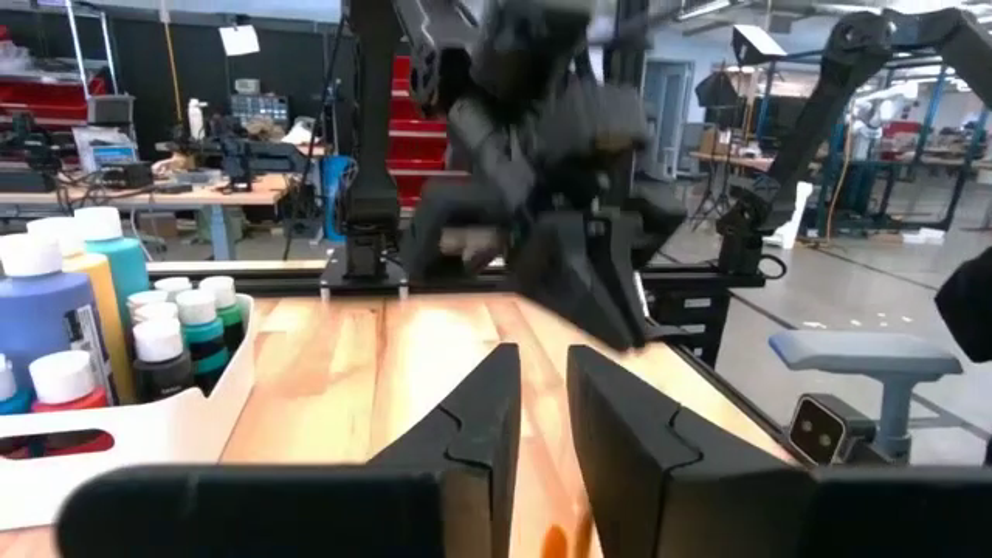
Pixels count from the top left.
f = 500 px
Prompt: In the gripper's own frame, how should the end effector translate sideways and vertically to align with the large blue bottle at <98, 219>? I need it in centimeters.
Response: left 32.5 centimeters, down 3.0 centimeters

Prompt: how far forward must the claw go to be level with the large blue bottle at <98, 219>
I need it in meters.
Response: 0.284 meters

